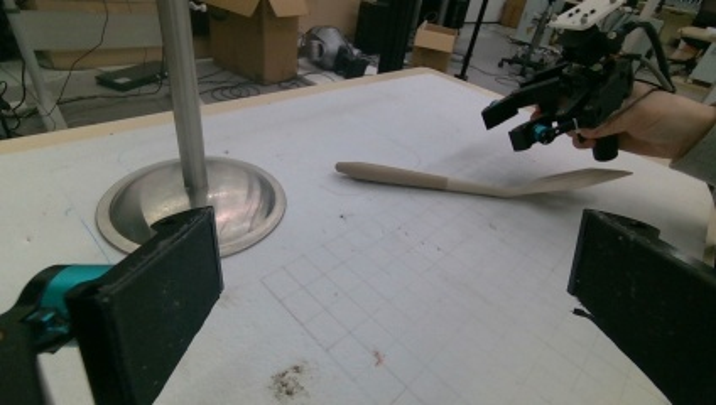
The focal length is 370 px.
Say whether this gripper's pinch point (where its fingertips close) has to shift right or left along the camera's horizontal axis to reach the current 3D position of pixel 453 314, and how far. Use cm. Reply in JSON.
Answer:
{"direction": "right", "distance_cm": 5.8}

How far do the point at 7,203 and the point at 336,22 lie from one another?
3096 mm

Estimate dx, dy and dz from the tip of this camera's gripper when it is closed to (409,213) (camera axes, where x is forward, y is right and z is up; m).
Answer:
(0.238, 0.039, -0.003)

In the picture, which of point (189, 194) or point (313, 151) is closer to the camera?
point (189, 194)

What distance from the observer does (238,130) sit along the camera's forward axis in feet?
1.428

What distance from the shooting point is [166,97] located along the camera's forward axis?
1.887 m

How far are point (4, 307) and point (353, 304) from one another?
0.208 metres

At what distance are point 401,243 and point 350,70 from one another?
2273 millimetres

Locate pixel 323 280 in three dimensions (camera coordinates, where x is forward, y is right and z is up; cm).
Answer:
(26.6, -2.5, -5.7)

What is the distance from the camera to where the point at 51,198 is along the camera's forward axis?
294 millimetres

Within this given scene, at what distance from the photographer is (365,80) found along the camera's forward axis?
671 millimetres

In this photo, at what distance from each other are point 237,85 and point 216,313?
7.010 ft

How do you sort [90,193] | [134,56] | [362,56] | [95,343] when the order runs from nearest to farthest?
[95,343], [90,193], [134,56], [362,56]

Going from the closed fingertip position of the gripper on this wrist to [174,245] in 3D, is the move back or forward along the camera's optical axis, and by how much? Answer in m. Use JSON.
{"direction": "back", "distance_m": 0.044}

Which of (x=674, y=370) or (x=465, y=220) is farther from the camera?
(x=465, y=220)

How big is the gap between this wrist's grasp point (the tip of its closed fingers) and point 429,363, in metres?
0.149

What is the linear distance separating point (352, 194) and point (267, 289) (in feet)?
0.459

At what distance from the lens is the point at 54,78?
180.4 centimetres

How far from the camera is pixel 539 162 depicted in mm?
495

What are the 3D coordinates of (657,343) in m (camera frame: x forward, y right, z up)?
(0.066, 0.054, -0.026)

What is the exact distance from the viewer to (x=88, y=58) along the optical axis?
192.4cm

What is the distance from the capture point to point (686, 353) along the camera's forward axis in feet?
0.199

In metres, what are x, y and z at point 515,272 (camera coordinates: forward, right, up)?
(0.306, 0.132, -0.059)

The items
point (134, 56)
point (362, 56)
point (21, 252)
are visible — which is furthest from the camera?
point (362, 56)

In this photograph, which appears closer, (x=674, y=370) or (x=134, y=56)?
(x=674, y=370)

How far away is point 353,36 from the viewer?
10.327 feet

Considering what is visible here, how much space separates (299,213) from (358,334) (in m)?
0.130
